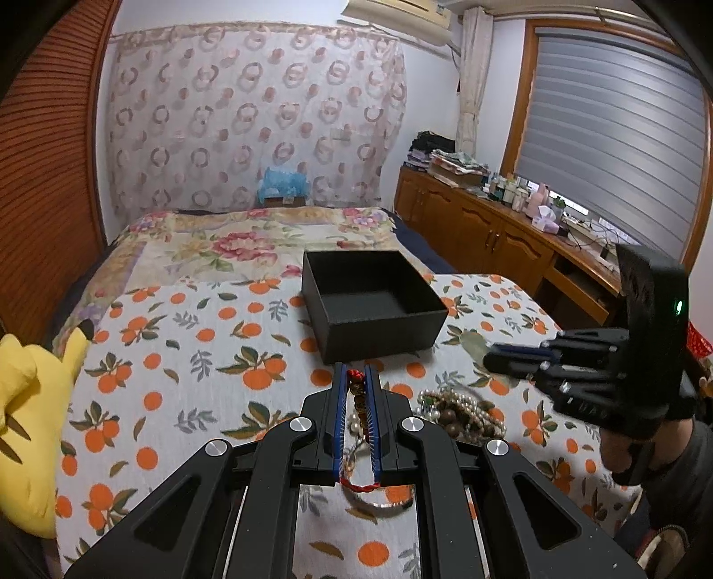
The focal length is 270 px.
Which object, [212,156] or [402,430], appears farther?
[212,156]

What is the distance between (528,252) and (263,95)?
6.455 ft

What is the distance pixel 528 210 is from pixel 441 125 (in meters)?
1.196

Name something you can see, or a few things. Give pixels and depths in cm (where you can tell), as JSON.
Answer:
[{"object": "bangle", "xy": [474, 345]}, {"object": "yellow plush toy", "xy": [26, 423]}, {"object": "box", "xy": [374, 303], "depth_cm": 35.5}, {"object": "red beaded cord", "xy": [360, 401]}]

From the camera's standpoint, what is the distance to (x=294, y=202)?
5.968ft

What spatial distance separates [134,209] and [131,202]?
2.57 inches

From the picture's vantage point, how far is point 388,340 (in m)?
0.267

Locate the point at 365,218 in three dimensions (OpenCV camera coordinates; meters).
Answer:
(0.050, -0.463, 1.443)

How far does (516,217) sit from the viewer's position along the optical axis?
1.333 metres

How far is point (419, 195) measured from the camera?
2.025 meters

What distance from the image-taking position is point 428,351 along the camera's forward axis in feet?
0.986

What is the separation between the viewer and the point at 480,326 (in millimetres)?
353

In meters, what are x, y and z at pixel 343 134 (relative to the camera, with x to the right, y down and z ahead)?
(-0.096, -1.294, 1.814)

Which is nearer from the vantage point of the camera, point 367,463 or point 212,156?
point 367,463

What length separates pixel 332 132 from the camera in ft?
5.862

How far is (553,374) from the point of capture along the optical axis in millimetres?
142

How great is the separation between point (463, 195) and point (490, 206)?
9.26 inches

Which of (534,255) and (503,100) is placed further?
(503,100)
